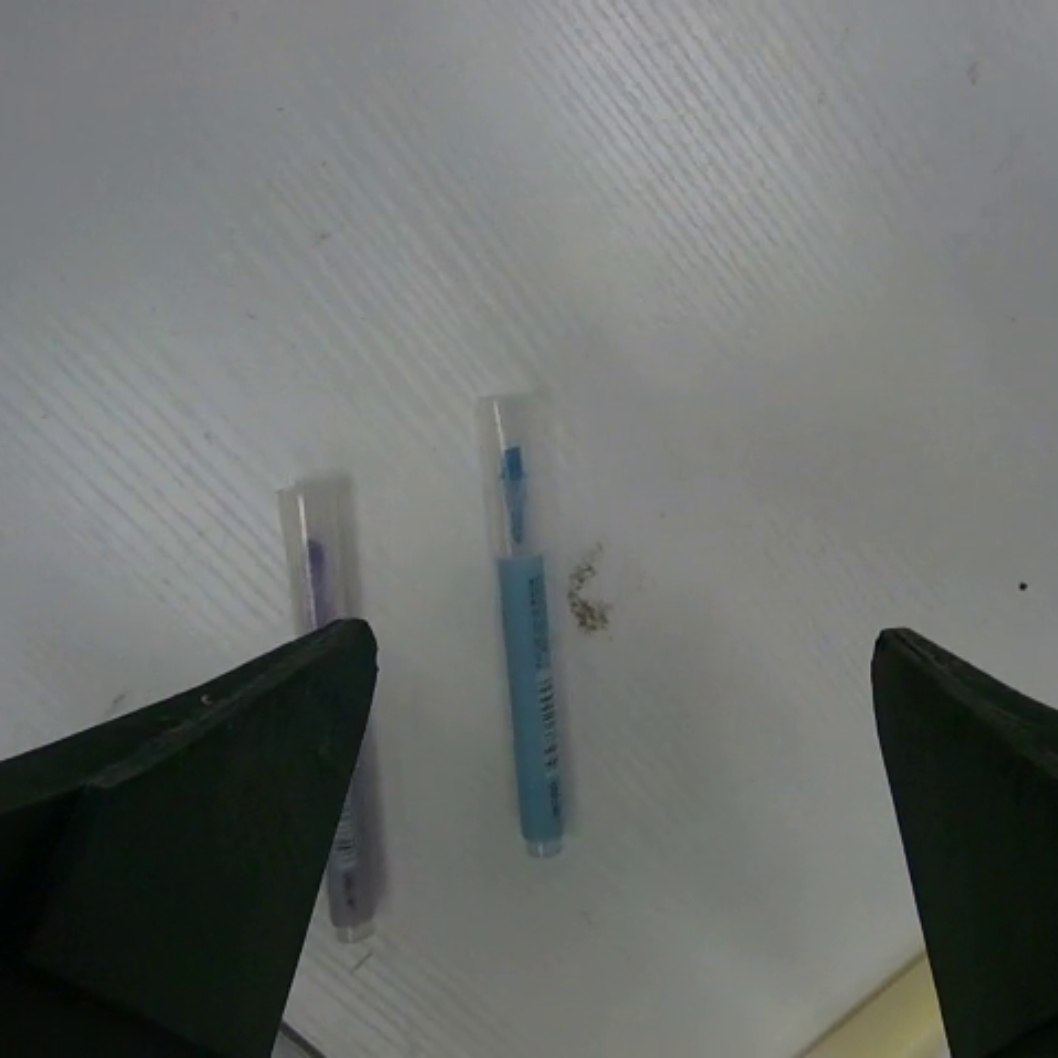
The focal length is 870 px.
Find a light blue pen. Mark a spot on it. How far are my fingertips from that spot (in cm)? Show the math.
Where the fingertips would meet: pixel (619, 640), depth: about 14.9 cm
Light blue pen: pixel (505, 417), depth: about 20.5 cm
Ahead = object depth - fingertip depth = 20.5 - 14.9 = 5.6 cm
Right of the fingertips: about -2.9 cm
Down from the fingertips: about -4.7 cm
Straight-line distance = sqrt(ahead^2 + right^2 + down^2) = sqrt(5.6^2 + (-2.9)^2 + (-4.7)^2) = 7.9 cm
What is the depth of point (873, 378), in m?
0.214
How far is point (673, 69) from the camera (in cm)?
19.3
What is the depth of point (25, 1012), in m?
0.070
